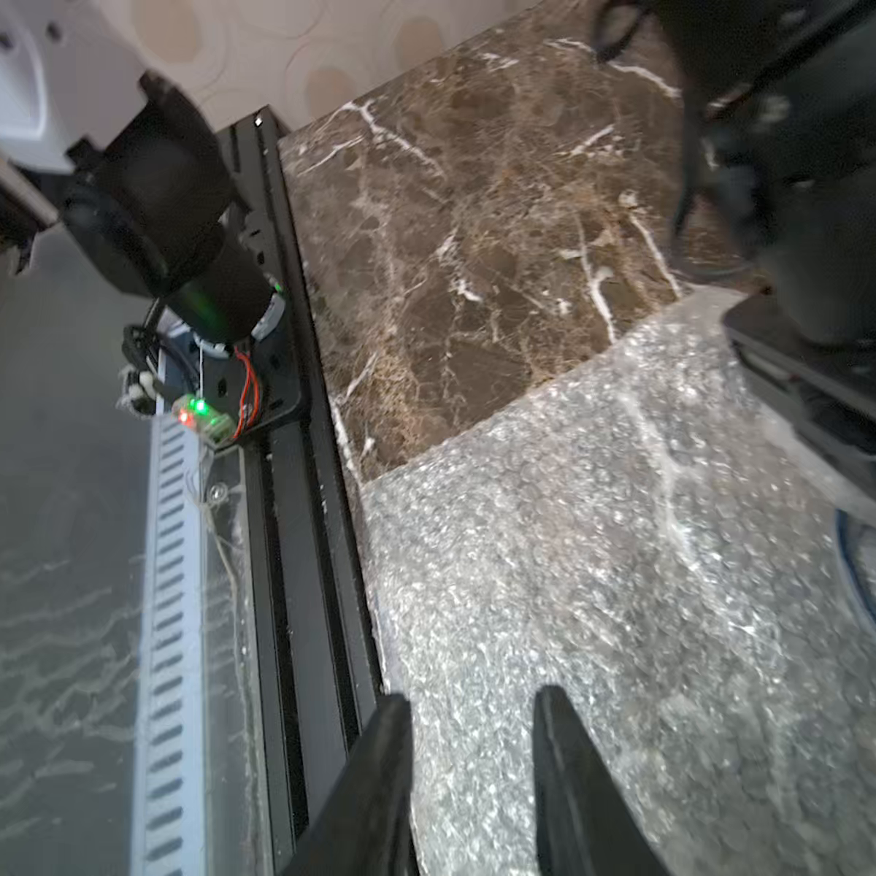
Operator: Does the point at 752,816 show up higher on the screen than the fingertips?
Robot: No.
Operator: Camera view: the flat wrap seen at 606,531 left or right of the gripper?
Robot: Right.
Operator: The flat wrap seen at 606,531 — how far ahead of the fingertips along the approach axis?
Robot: The flat wrap seen at 606,531: 12.7 centimetres.
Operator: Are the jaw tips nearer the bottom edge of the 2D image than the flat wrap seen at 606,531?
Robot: Yes.
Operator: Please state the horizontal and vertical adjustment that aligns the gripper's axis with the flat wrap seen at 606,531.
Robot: It's 6.3 centimetres right and 5.4 centimetres down in the gripper's frame.
